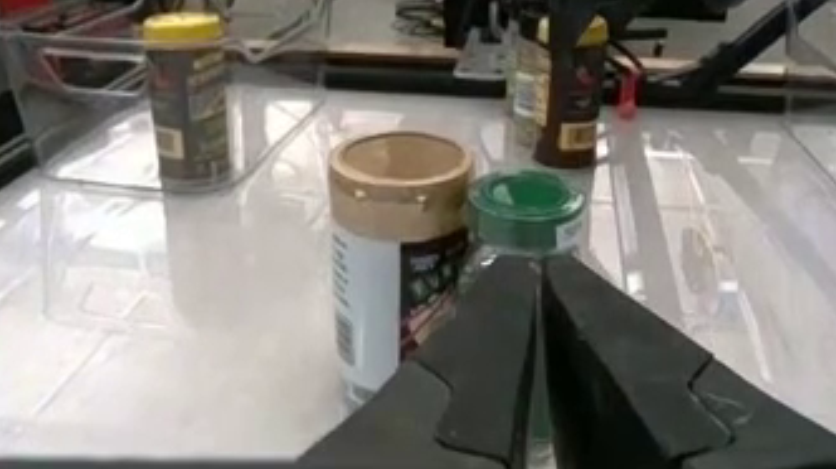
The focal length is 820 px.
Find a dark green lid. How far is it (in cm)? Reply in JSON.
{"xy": [525, 205], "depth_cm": 29.0}
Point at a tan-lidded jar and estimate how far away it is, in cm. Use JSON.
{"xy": [396, 172], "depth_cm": 32.0}
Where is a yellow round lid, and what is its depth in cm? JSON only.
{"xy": [172, 26], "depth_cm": 52.4}
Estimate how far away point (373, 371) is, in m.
0.325
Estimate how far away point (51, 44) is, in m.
0.530
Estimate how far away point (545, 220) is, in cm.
28.1
